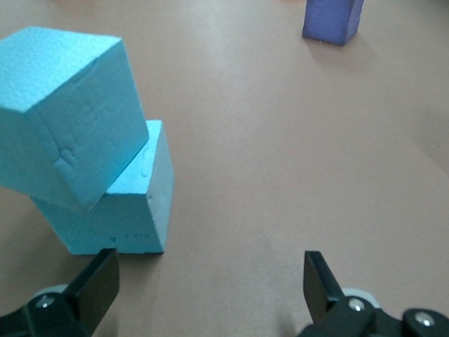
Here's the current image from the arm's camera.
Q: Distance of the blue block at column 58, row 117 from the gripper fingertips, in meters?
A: approximately 0.100 meters
